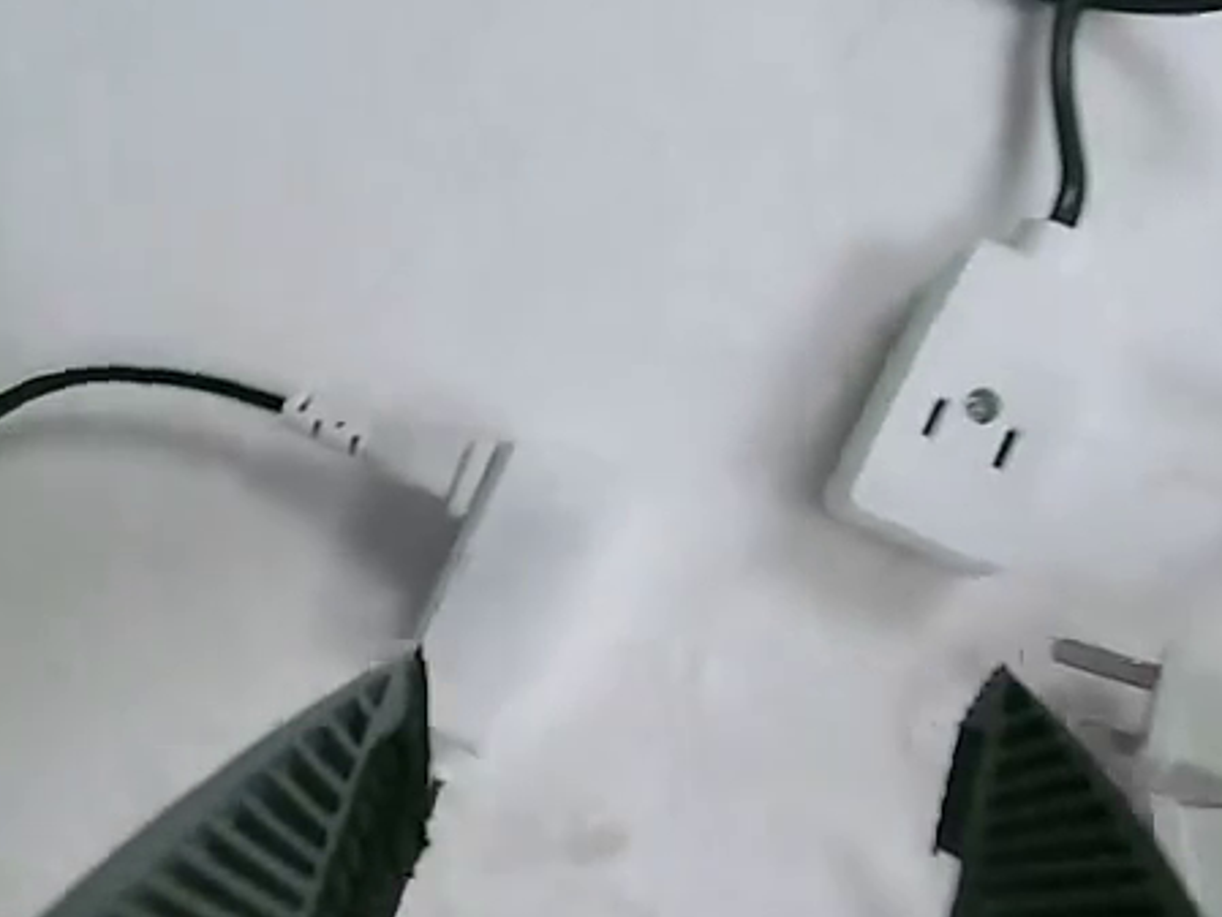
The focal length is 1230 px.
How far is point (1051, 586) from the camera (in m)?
0.20
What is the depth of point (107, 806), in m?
0.21
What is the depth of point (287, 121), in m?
0.21
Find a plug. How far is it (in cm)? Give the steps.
Location: (964, 431)
Edges: (914, 551), (1062, 227)
Span in pixels = √((1062 - 914)² + (551 - 227)²) = 356 px
Actual span ≈ 5.4 cm
Depth = focal length × actual span / span in pixels = 1230 × 5.4 / 356 = 18.7 cm
